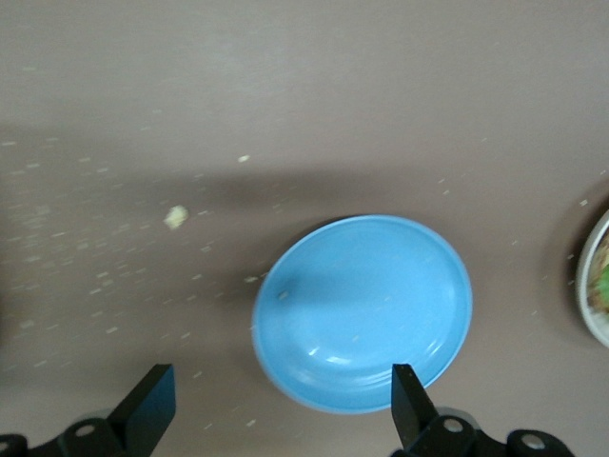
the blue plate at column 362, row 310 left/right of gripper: right
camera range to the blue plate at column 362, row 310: 0.35 m
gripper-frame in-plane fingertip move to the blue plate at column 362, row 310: 0.06 m to the right / 0.03 m down
